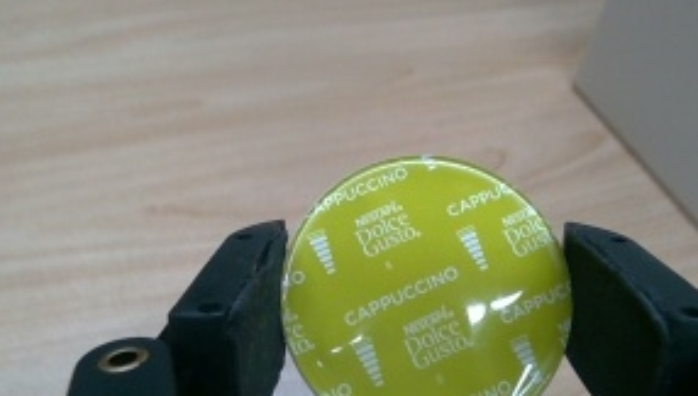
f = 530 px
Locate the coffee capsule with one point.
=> x=428, y=316
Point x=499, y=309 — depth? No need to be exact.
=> 9cm.
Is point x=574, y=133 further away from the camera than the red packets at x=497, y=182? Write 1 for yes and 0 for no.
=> Not in view.
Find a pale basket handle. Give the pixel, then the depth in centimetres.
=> Pale basket handle not found.
